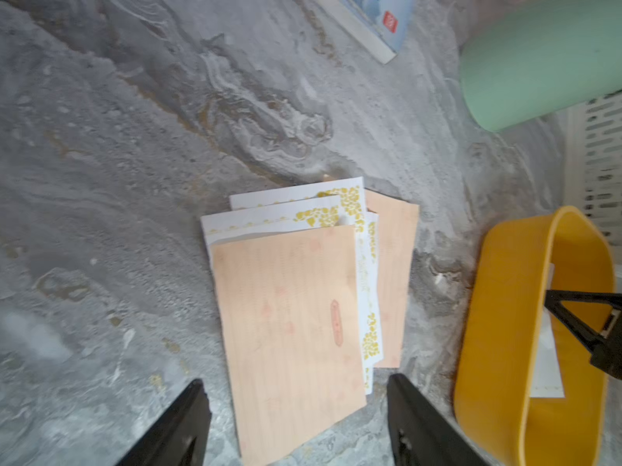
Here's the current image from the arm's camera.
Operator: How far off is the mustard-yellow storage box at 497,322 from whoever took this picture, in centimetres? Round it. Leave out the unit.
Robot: 25
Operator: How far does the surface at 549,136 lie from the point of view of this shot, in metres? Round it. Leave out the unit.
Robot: 0.38
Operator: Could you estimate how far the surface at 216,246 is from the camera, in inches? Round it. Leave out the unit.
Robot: 6
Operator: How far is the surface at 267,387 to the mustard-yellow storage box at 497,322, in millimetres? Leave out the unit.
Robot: 219
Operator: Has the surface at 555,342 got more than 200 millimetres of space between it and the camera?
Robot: yes
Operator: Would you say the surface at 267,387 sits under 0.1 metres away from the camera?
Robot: no
